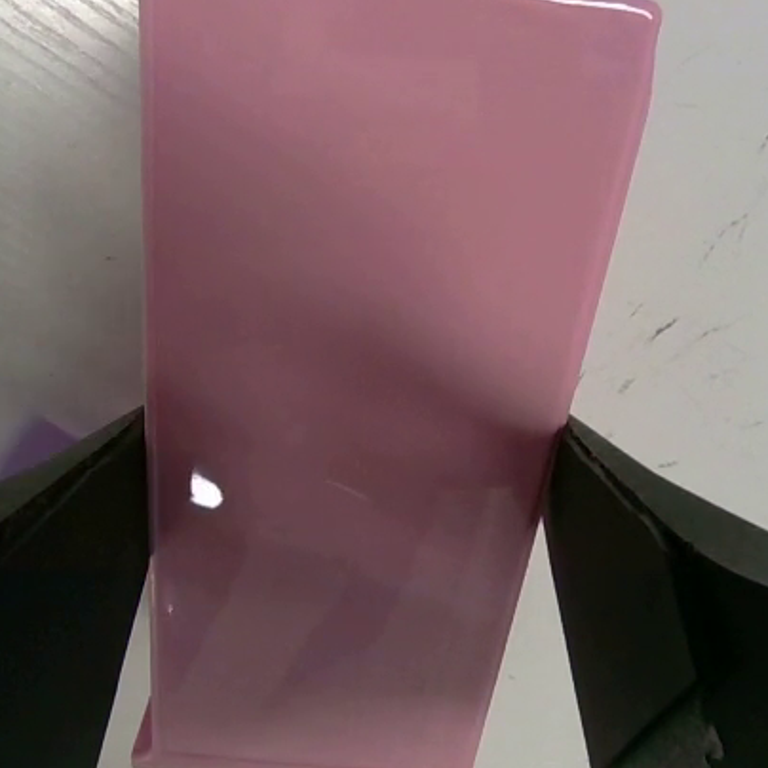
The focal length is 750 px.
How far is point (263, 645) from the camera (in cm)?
14.4
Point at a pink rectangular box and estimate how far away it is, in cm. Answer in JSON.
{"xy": [390, 145], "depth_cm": 10.7}
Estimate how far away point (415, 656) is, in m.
0.147
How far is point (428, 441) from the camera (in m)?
0.128
